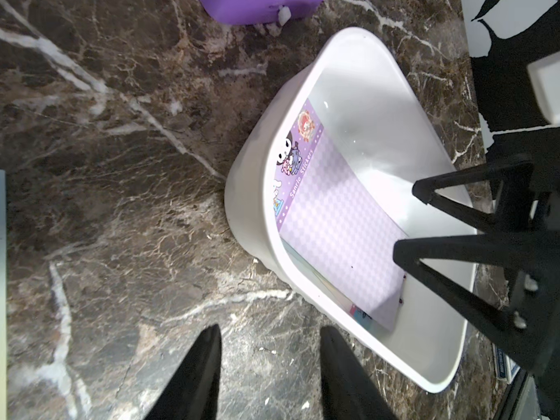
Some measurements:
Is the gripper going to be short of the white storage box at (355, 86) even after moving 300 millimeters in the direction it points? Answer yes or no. No.
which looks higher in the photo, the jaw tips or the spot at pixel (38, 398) The jaw tips.
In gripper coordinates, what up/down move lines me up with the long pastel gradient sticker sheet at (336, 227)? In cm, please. 4.8 centimeters down.
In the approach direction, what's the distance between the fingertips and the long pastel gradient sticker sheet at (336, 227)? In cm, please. ~12.8 centimeters.
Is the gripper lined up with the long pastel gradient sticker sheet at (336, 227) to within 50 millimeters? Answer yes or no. No.
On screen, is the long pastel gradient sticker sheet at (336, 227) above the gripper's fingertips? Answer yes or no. Yes.
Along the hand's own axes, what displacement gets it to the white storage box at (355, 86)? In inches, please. 2.7 inches right, 2.1 inches up, 6.0 inches forward.
